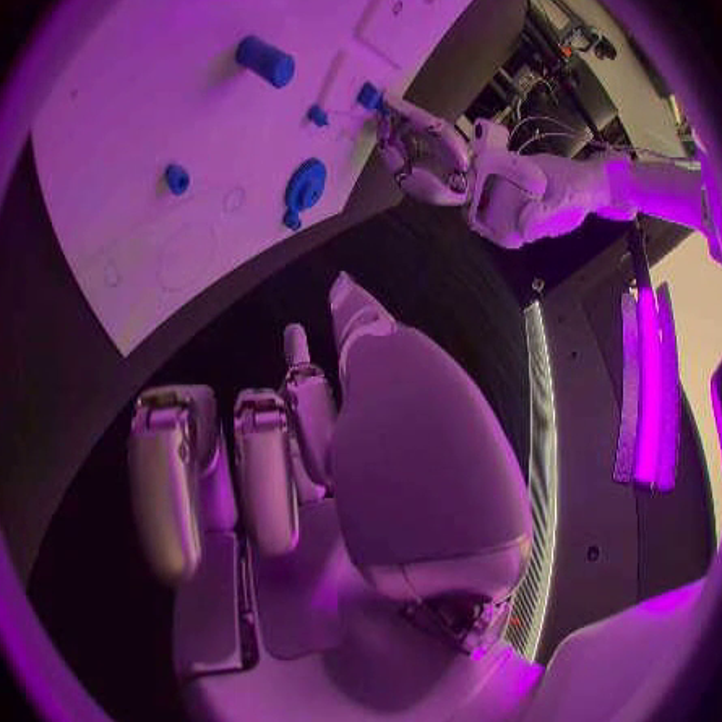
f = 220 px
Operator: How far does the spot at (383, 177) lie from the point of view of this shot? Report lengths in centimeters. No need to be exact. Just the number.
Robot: 43
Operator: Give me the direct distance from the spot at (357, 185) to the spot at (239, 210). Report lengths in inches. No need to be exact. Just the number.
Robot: 10
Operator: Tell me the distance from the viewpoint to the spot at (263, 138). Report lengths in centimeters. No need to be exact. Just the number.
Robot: 14
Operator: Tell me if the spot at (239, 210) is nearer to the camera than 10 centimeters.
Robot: no
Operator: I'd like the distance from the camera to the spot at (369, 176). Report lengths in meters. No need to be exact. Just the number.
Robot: 0.37
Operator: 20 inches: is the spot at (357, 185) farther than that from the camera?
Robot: no
